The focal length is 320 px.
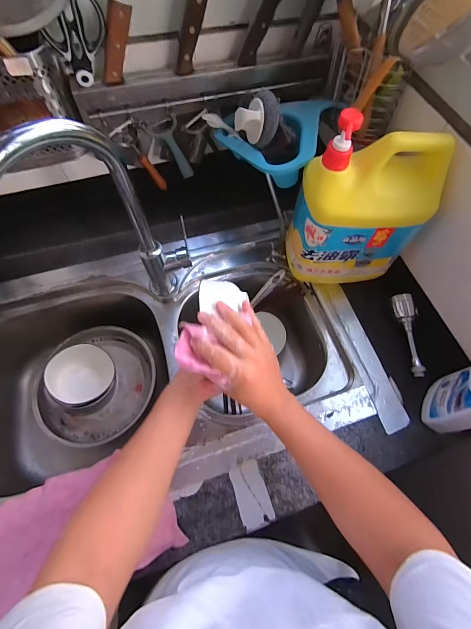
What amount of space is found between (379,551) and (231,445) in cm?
25.4

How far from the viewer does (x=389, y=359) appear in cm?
59.9

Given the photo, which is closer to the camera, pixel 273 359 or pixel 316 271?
pixel 273 359

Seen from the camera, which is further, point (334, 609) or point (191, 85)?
point (191, 85)

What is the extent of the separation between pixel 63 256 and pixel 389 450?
0.72 m

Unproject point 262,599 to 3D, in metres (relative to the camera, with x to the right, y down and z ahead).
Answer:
(0.026, 0.252, 0.303)

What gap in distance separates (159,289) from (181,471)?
1.087 ft

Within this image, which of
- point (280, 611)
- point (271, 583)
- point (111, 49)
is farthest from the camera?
point (111, 49)

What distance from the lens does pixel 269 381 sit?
395 mm

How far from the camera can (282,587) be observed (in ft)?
1.05

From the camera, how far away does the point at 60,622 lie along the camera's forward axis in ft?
0.84

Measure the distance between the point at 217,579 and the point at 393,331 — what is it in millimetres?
480

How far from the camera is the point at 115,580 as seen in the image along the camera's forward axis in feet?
1.03

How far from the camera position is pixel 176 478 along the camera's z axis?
513 mm

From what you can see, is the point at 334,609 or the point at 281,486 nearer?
the point at 334,609

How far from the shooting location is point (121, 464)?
0.37m

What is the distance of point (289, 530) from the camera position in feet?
1.83

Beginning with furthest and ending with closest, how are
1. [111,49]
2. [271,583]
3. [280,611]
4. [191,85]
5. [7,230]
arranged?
[7,230]
[191,85]
[111,49]
[271,583]
[280,611]

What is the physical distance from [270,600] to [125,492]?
169 millimetres

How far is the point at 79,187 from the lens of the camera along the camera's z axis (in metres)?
0.71

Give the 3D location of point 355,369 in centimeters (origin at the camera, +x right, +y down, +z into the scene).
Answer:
(22.4, 10.0, 59.0)

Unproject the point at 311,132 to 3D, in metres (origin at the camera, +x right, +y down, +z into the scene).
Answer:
(0.129, -0.306, 0.506)

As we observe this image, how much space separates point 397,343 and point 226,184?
1.619 ft
